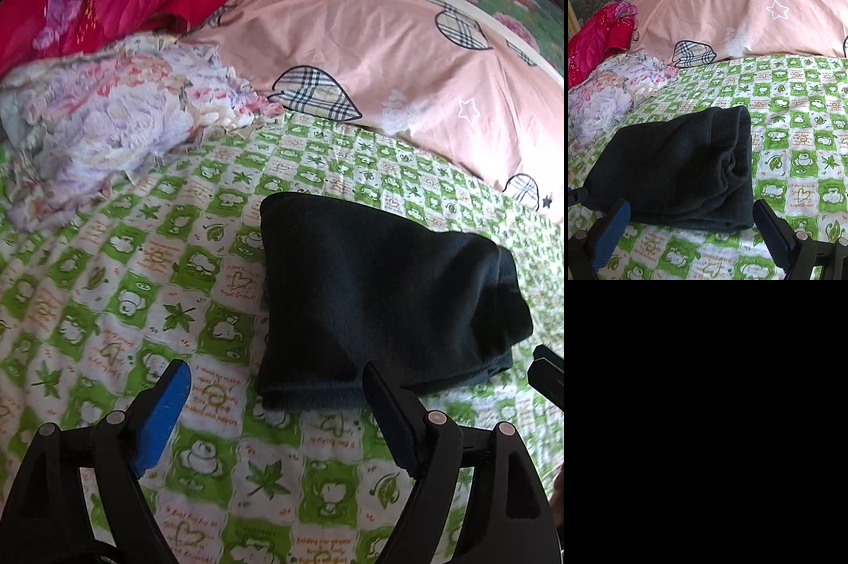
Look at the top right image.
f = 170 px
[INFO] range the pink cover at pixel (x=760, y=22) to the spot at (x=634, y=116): 0.436 m.
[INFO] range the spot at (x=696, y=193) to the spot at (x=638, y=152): 0.110 m.
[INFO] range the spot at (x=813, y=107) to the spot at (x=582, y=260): 0.357 m.
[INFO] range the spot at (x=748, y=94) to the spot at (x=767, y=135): 0.130 m.
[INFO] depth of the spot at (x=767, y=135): 0.250 m.
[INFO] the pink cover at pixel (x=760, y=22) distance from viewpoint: 0.347 m.
